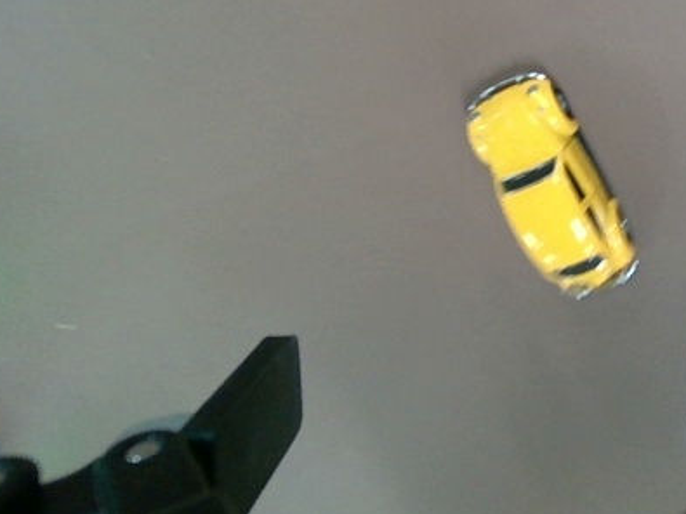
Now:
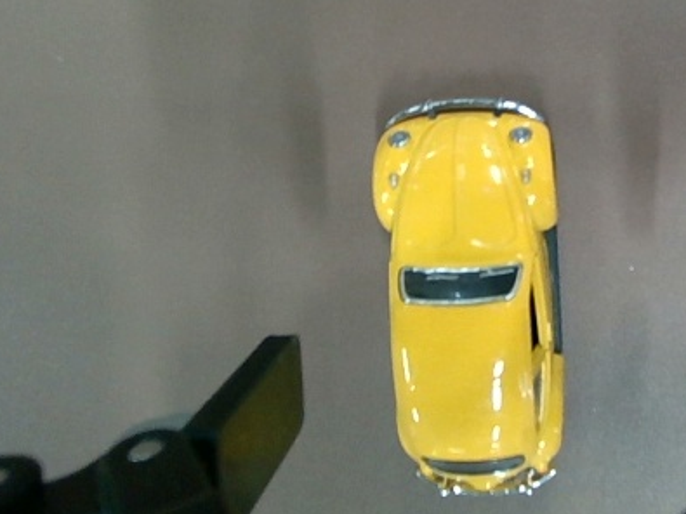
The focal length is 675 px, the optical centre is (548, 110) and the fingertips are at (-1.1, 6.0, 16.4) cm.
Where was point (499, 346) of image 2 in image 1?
[559, 203]
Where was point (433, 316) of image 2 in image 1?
[521, 198]
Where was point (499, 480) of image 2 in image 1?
[604, 278]
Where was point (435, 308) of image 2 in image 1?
[520, 193]
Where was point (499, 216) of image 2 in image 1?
[536, 136]
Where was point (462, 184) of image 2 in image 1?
[513, 127]
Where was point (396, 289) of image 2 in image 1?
[500, 191]
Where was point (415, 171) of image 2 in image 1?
[489, 128]
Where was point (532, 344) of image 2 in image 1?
[579, 197]
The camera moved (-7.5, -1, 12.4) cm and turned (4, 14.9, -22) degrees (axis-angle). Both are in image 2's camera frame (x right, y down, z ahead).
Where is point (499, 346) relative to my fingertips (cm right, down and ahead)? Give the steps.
Match in image 1: (559, 203)
Lens distortion: small
Without the rotation = (559, 203) rotated by (-4, -14.9, 22) degrees = (336, 218)
Shift in x = 336 − 499 = -163 px
Pixels from centre = 336 − 548 = -212 px
Depth = (focal length × move right − pixels from centre × move ahead) / shift = (675 × (-7.5) − (-212) × 12.4) / (-163) = (-5062.5 − (-2628.8)) / (-163) = -2433.7 / (-163) = 14.9 cm
Right of the camera = (x − centre x) × depth / focal length = (499 − 548) × 14.9 / 675 = -1.1 cm
Down from the camera = (y − centre y) × depth / focal length = (346 − 110) × 14.9 / 675 = 5.2 cm
Offset = (right, down, depth) − fingertips = (-1.1, 5.2, 14.9) − (-1.1, 6.0, 16.4) = (0.0, -0.8, -1.5) cm
Between the fingers? yes
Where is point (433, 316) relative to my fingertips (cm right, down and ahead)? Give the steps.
Match in image 1: (521, 198)
Lens distortion: small
Without the rotation = (521, 198) rotated by (-4, -14.9, 22) degrees = (299, 199)
Shift in x = 299 − 433 = -134 px
Pixels from centre = 299 − 548 = -249 px
Depth = (focal length × move right − pixels from centre × move ahead) / shift = (675 × (-7.5) − (-249) × 12.4) / (-134) = (-5062.5 − (-3087.6)) / (-134) = -1974.9 / (-134) = 14.7 cm
Right of the camera = (x − centre x) × depth / focal length = (433 − 548) × 14.7 / 675 = -2.5 cm
Down from the camera = (y − centre y) × depth / focal length = (316 − 110) × 14.7 / 675 = 4.5 cm
Offset = (right, down, depth) − fingertips = (-2.5, 4.5, 14.7) − (-1.1, 6.0, 16.4) = (-1.4, -1.5, -1.7) cm
Between the fingers? maybe
